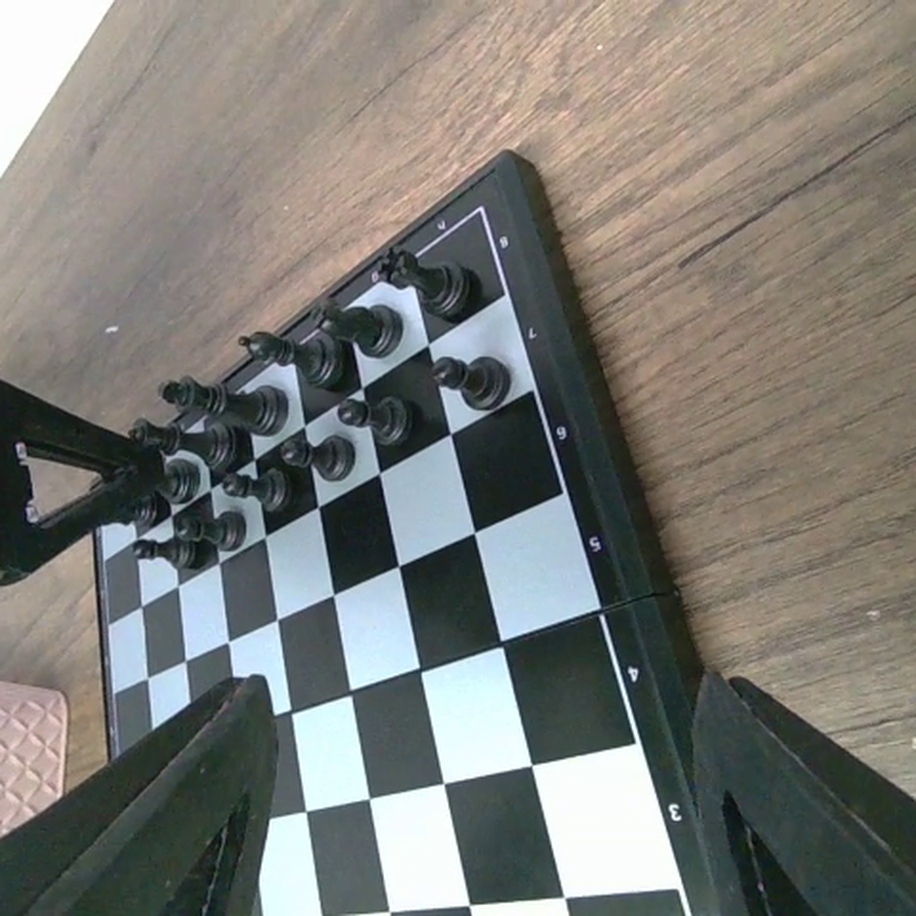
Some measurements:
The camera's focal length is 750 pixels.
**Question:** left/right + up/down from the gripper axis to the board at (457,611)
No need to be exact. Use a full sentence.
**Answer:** The sideways and vertical offset from the gripper's axis to the board at (457,611) is 1 centimetre to the left and 6 centimetres down.

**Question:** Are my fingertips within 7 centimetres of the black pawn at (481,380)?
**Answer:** No

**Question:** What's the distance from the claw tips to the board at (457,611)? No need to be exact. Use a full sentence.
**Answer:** The board at (457,611) lies roughly 12 centimetres from the fingertips.

